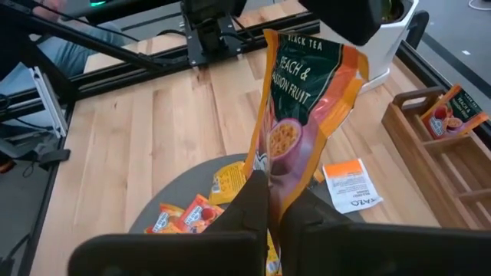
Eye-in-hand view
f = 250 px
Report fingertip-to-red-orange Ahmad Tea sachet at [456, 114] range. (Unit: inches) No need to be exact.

Close to 15 in.

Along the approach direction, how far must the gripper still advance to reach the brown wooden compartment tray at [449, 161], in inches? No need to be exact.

Around 9 in to go.

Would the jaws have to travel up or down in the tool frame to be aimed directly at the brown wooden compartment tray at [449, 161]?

In the gripper frame, pointing straight at the brown wooden compartment tray at [449, 161] requires the gripper to move down.

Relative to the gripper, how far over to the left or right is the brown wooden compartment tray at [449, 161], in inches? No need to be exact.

Roughly 11 in right for the brown wooden compartment tray at [449, 161].

